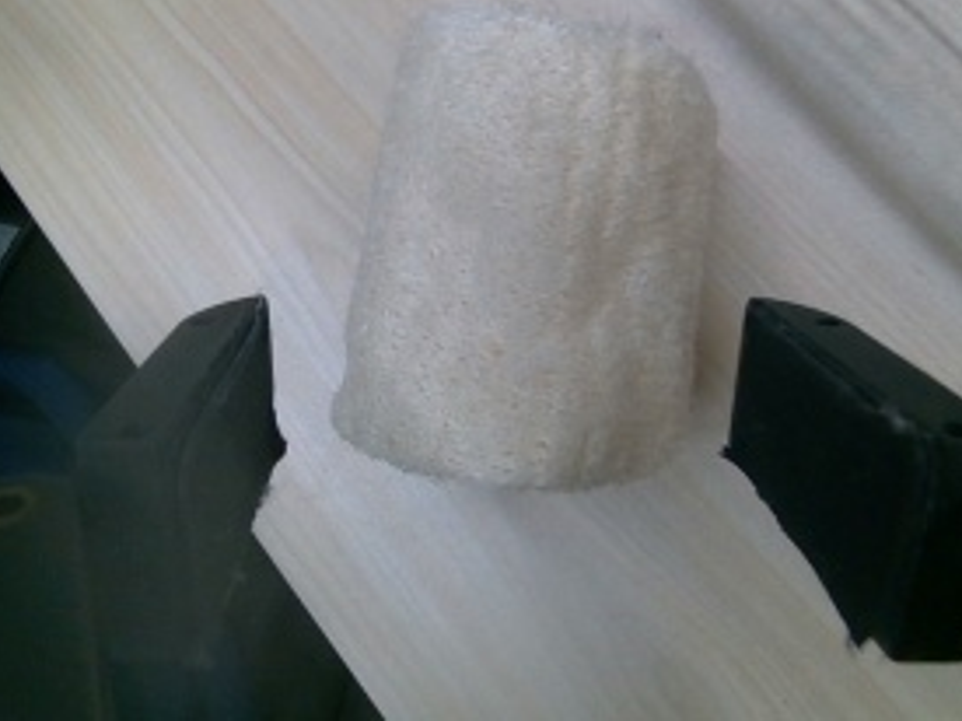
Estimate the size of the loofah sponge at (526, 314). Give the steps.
Real size ~ 7.4 cm
Edge pixels: (498, 485), (574, 26)
Apparent size = sqrt((574 - 498)**2 + (485 - 26)**2) = 465 px
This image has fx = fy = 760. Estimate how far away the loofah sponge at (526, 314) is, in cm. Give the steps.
Depth = focal length * real size / apparent size = 760 * 7.4 / 465 = 12.1 cm
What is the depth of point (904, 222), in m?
0.15
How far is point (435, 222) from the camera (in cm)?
12.6
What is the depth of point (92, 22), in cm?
23.6
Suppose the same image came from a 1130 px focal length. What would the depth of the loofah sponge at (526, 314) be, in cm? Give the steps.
Depth = focal length * real size / apparent size = 1130 * 7.4 / 465 = 18.0 cm
